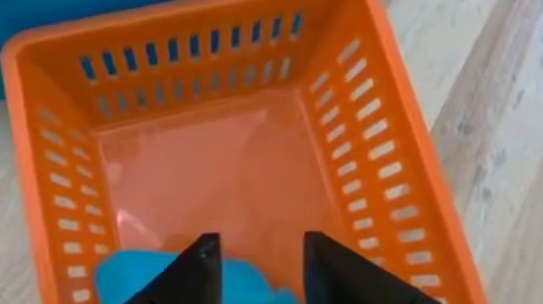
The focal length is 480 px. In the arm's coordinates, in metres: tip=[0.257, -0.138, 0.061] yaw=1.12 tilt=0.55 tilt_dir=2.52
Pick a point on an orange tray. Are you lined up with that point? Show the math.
Orange tray: at (215, 108)
Spot straight below the gripper: (222, 252)
Offset right in the picture: about -0.002 m
Offset up in the picture: about 0.058 m
Picture right, in the arm's axes = (cos(yaw), sin(yaw)) = (cos(1.12), sin(1.12)) = (0.436, 0.900)
Picture up, in the arm's axes = (-sin(yaw), cos(yaw)) = (-0.900, 0.436)
Move = offset right * picture right + offset up * picture up = -0.002 * (0.436, 0.900) + 0.058 * (-0.900, 0.436) = (-0.053, 0.023) m
Target = tip + move = (0.257, -0.138) + (-0.053, 0.023) = (0.204, -0.115) m
Distance to move = sqrt((-0.053)^2 + 0.023^2) = 0.058 m
Lined up (within 0.02 m)? 0.058 >= 0.02, so no
